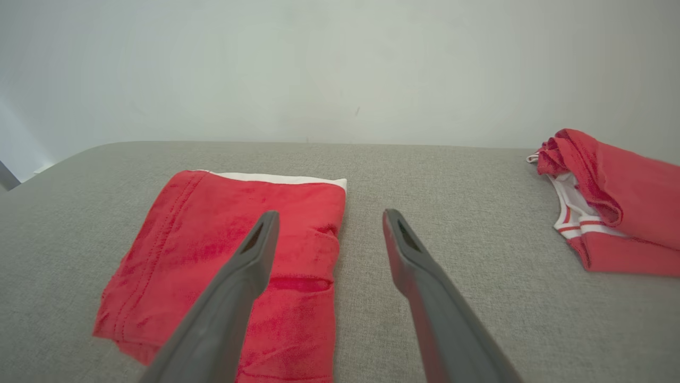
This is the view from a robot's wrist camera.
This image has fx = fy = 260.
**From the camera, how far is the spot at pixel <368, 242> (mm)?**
Somewhere near 226 millimeters.

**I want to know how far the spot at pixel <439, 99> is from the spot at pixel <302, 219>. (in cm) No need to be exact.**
Just about 42 centimeters.

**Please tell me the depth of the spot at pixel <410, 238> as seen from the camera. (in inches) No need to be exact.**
About 4 inches.

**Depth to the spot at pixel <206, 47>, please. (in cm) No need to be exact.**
Around 52 centimeters.

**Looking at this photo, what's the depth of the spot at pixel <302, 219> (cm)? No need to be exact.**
20 centimeters.

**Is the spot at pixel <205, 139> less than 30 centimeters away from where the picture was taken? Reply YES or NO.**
NO

